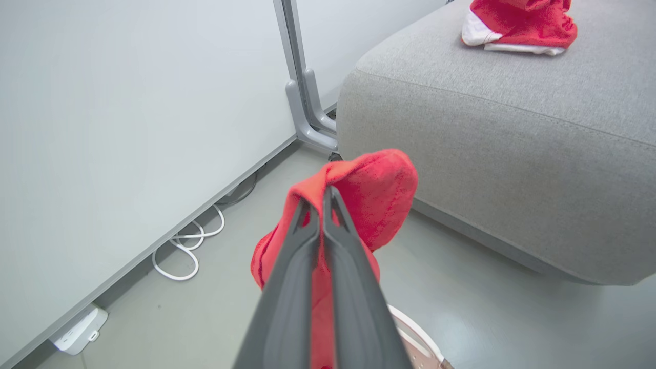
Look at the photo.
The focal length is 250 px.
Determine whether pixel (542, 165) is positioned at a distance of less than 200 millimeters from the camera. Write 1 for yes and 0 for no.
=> 0
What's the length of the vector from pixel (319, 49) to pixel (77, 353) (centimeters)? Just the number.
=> 92.7
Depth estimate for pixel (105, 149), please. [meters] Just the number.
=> 0.424
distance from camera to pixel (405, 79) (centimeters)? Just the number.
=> 41.1
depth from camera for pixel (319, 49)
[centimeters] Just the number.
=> 73.3
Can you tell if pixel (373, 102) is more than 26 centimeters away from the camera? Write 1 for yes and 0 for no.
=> 1
